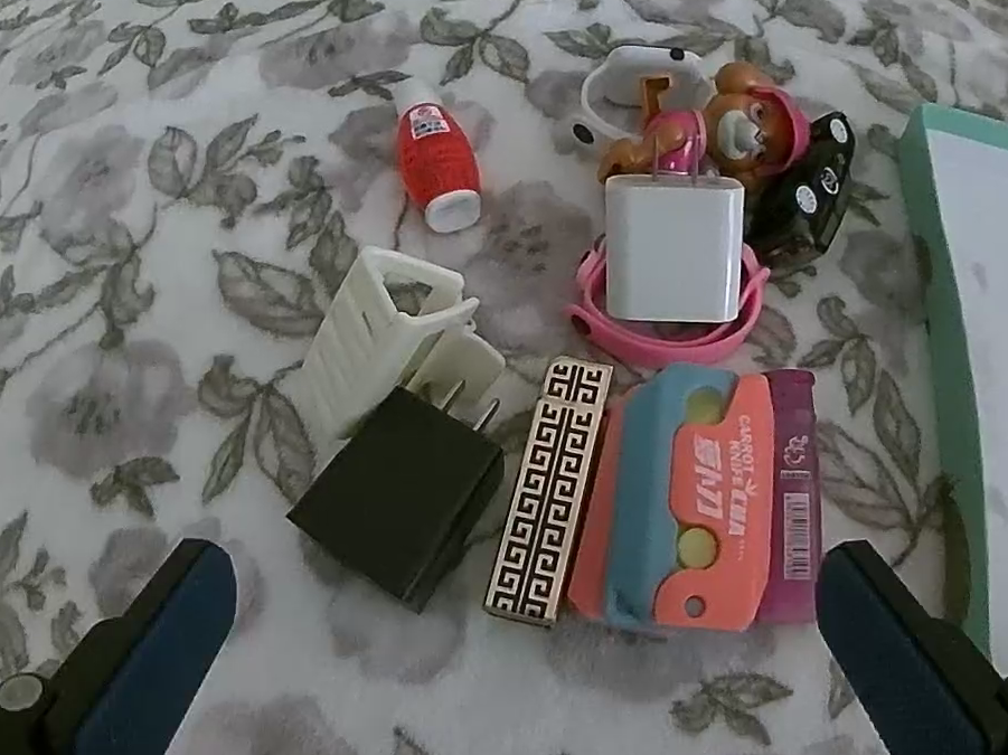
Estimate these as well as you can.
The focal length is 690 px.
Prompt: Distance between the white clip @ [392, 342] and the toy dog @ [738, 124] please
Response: approx 138mm

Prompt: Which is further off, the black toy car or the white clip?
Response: Farther: the black toy car

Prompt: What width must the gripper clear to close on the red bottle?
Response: Just about 27mm.

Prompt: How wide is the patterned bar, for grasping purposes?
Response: Just about 20mm.

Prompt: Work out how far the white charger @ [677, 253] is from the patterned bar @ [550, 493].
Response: About 79mm, straight-line.

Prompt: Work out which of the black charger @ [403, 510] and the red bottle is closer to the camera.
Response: The black charger is closer.

